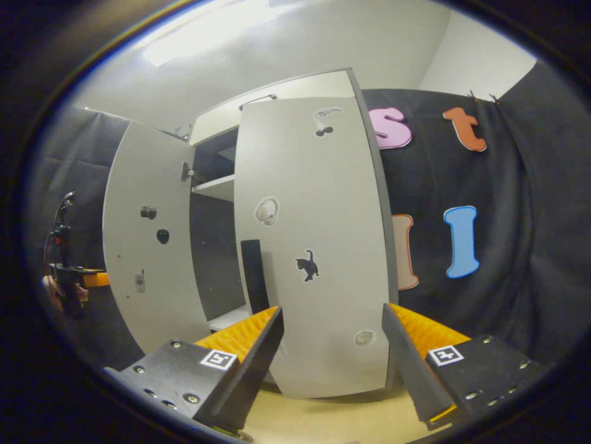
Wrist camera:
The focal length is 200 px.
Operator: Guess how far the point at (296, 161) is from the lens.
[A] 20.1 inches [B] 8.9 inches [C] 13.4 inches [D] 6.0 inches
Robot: [C] 13.4 inches
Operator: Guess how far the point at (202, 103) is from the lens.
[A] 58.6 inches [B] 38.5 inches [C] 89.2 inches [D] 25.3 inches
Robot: [A] 58.6 inches
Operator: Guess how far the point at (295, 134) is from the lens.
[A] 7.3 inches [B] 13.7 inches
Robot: [B] 13.7 inches
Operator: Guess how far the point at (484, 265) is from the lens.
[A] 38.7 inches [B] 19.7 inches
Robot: [B] 19.7 inches
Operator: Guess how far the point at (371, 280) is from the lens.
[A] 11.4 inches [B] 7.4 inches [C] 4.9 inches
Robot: [A] 11.4 inches
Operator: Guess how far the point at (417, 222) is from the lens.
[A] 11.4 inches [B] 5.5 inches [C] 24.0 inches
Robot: [C] 24.0 inches
